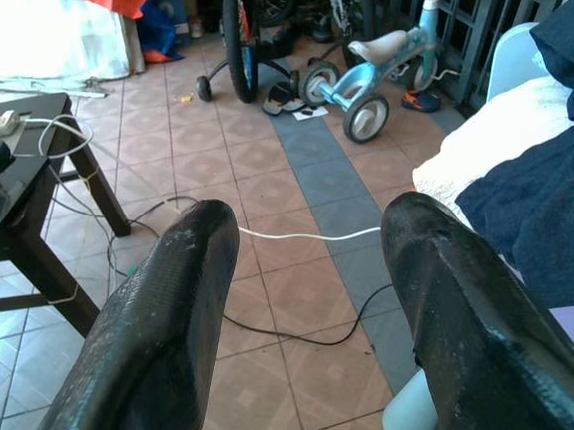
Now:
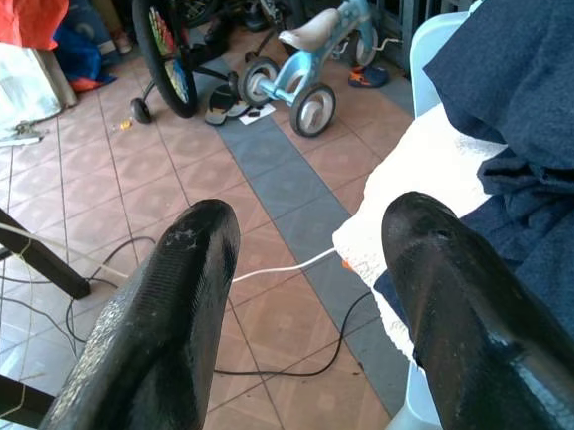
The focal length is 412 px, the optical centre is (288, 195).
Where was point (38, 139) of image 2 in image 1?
[103, 95]
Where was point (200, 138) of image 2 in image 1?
[254, 123]
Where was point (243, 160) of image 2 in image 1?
[290, 150]
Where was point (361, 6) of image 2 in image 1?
[430, 34]
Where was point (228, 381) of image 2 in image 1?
[246, 335]
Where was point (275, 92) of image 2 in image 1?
[333, 95]
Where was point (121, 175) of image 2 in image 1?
[175, 140]
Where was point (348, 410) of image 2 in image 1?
[355, 383]
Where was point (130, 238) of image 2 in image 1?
[174, 195]
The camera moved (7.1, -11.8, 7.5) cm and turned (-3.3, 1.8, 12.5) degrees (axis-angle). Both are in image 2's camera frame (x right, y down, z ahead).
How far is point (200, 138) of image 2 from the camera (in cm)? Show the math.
In image 1: (254, 123)
Lens distortion: small
Without the rotation = (254, 123) rotated by (3.3, -1.8, -12.5) degrees = (223, 109)
Parallax in y = 109 - 138 = -29 px
Pixels from centre = 109 - 195 = -86 px
Depth = (focal length * move down - pixels from centre * move ahead) / parallax = (412 * (-11.8) - (-86) * 7.5) / (-29) = (-4861.6 - (-645)) / (-29) = -4216.6 / (-29) = 145.4 cm
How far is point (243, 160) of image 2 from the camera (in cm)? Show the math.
In image 1: (290, 150)
Lens distortion: small
Without the rotation = (290, 150) rotated by (3.3, -1.8, -12.5) degrees = (265, 128)
Parallax in y = 128 - 160 = -32 px
Pixels from centre = 128 - 195 = -67 px
Depth = (focal length * move down - pixels from centre * move ahead) / parallax = (412 * (-11.8) - (-67) * 7.5) / (-32) = (-4861.6 - (-502.5)) / (-32) = -4359.1 / (-32) = 136.2 cm
